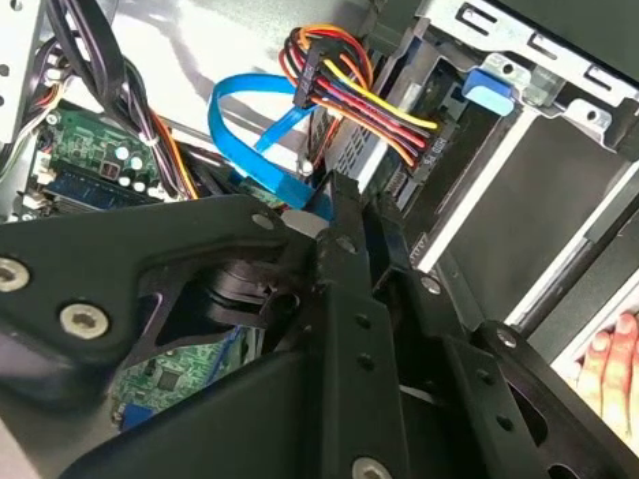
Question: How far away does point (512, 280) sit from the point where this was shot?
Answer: Approx. 10.1 inches.

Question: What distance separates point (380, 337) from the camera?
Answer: Approx. 3.7 inches.

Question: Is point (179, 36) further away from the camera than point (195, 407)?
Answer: Yes.

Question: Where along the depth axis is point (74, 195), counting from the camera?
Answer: Approx. 12.5 inches.

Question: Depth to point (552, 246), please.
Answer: Approx. 9.2 inches.

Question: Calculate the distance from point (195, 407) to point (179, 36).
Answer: Approx. 11.2 inches.

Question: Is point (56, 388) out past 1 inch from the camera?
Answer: Yes.

